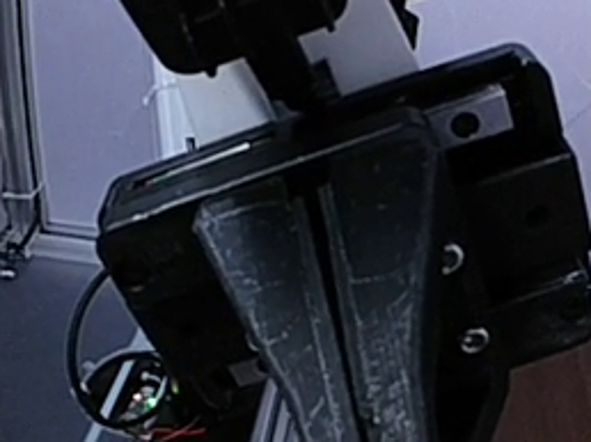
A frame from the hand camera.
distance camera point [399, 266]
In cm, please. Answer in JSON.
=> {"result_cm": 12.2}
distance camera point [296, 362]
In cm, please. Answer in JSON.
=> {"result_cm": 11.8}
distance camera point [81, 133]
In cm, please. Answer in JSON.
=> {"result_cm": 72.9}
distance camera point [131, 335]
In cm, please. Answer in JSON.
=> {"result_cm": 65.2}
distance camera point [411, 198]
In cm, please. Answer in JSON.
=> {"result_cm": 12.9}
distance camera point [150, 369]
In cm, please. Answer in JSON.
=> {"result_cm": 61.5}
